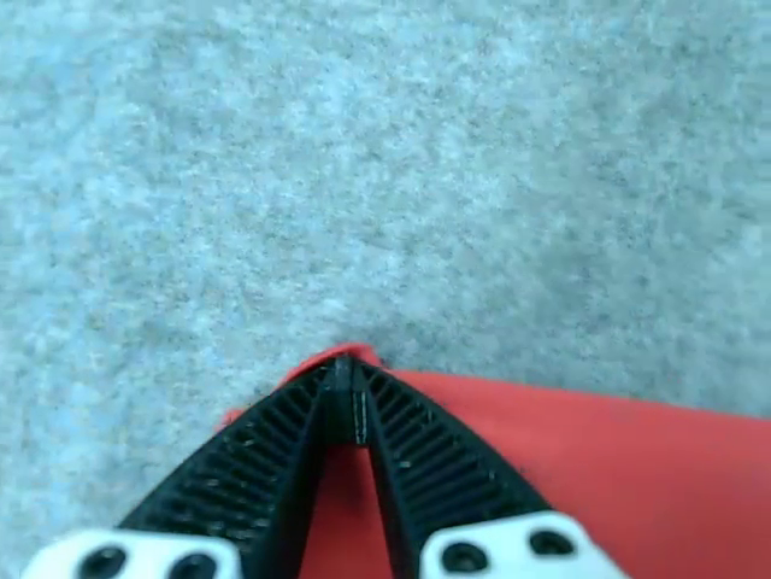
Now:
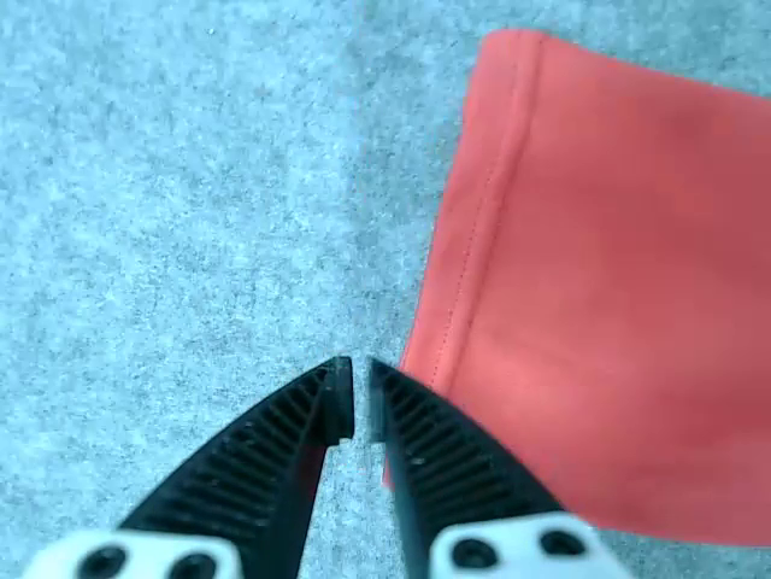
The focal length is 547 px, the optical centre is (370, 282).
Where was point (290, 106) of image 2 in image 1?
[12, 400]
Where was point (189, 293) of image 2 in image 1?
out of view
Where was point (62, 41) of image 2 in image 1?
out of view
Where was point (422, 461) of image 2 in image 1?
on the gripper
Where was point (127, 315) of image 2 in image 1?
out of view
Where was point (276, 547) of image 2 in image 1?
on the gripper
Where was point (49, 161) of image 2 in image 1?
out of view
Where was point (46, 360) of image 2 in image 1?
out of view
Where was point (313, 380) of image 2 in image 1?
on the gripper
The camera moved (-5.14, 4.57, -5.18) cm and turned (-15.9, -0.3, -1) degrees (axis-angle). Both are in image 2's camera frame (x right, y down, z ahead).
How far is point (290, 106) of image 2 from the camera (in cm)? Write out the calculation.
Same point in image 1: (12, 400)
Lens distortion: small
With the camera's turn undone = (12, 400) rotated by (15.9, 0.3, 1) degrees = (22, 240)
Disparity in x = 22 - 290 = -268 px
Pixels from centre = 22 - 370 = -348 px
Depth = (focal length · move right - pixels from centre · move ahead) / disparity = (547 · (-5.14) - (-348) · (-5.18)) / (-268) = (-2811.58 - 1802.64) / (-268) = -4614.22 / (-268) = 17.2 cm
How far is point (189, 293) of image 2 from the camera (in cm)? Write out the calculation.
Same point in image 1: out of view, so can't triangulate
Depth by eye ≈ 18.4 cm
